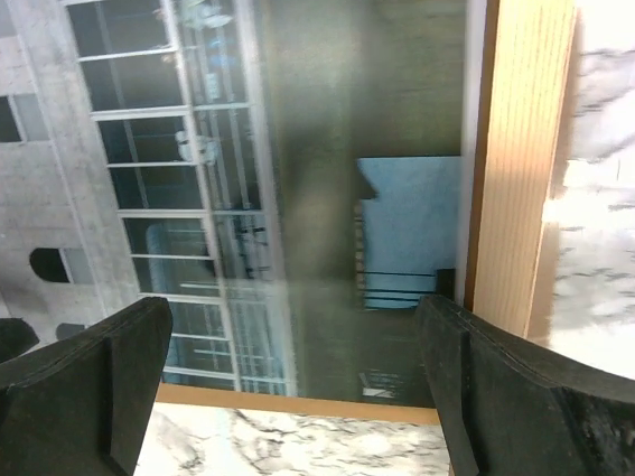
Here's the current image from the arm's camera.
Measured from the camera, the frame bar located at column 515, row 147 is 122 mm away.
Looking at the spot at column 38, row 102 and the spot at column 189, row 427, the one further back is the spot at column 189, row 427.
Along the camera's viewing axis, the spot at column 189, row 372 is 189 mm out.
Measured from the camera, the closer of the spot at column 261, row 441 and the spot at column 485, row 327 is the spot at column 485, row 327.
